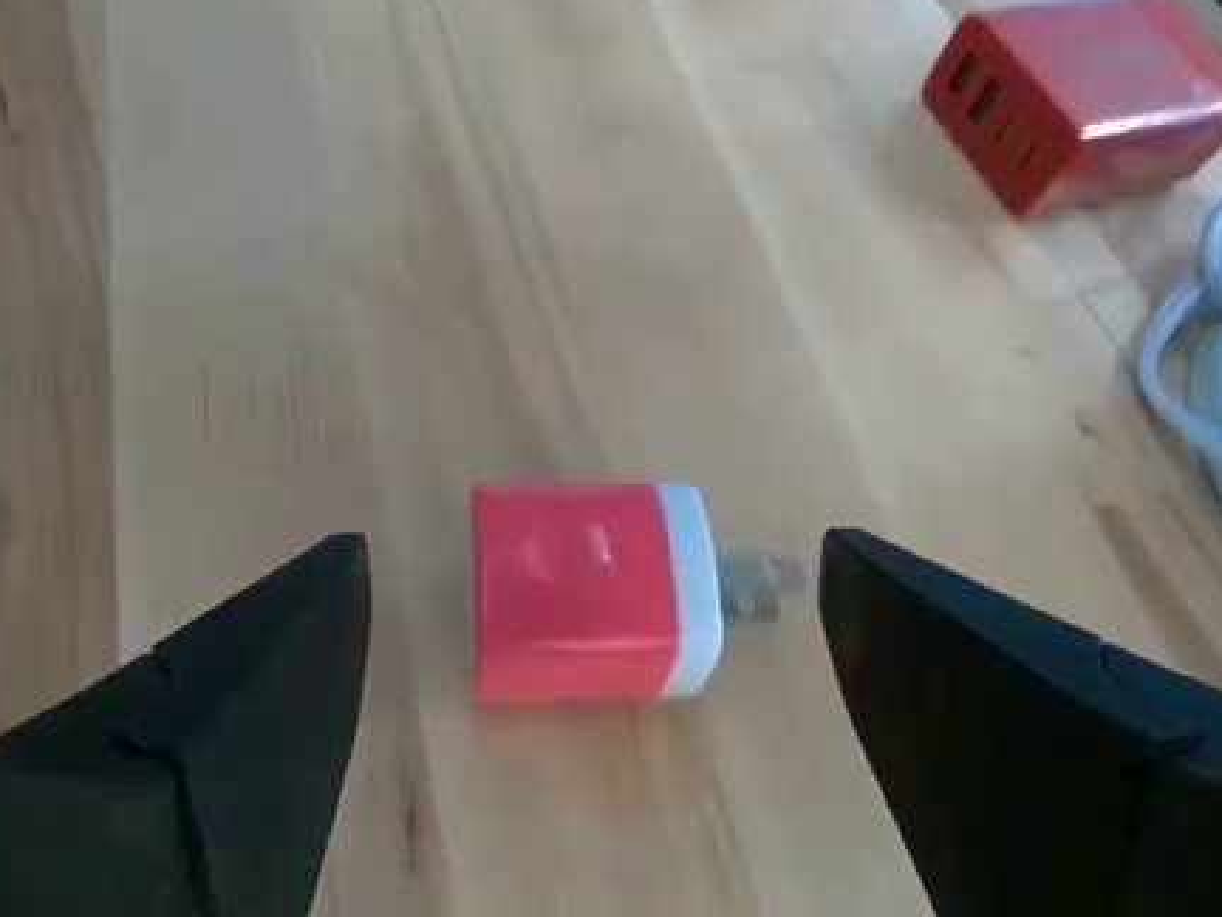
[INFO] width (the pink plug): 30mm.
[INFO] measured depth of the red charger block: 200mm.
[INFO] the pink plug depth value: 123mm.
